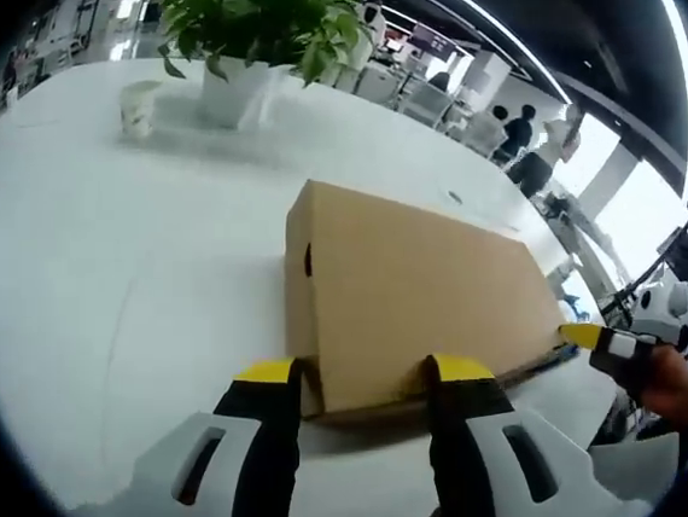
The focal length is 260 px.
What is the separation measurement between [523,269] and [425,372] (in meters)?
0.19

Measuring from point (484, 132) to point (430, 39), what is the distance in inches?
55.21

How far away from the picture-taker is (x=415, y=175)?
506mm

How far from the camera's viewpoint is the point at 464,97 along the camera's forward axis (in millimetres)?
2923

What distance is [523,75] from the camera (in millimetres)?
3789

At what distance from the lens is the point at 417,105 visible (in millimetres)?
2447

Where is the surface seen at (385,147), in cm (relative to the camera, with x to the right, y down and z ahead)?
(9.5, -25.5, 54.8)

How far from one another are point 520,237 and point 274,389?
692mm

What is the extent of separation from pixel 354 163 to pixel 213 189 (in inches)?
10.03

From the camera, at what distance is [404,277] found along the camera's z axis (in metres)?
0.15

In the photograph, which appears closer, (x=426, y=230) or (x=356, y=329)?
(x=356, y=329)

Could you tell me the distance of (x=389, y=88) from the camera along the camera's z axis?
8.322ft

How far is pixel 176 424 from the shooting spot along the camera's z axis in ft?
0.39

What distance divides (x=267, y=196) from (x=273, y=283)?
0.403 feet

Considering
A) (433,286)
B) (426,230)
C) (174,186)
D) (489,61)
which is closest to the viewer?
(433,286)

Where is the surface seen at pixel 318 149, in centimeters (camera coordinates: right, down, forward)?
(-4.7, -19.0, 41.8)

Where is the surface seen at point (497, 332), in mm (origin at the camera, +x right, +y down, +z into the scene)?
(106, 53, 150)

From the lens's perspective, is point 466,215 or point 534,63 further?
point 534,63

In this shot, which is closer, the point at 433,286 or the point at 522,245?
the point at 433,286

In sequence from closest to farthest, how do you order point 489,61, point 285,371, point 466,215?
1. point 285,371
2. point 466,215
3. point 489,61

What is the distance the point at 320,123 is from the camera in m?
0.50

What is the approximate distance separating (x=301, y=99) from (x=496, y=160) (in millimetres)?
3213

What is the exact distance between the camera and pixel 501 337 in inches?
5.85
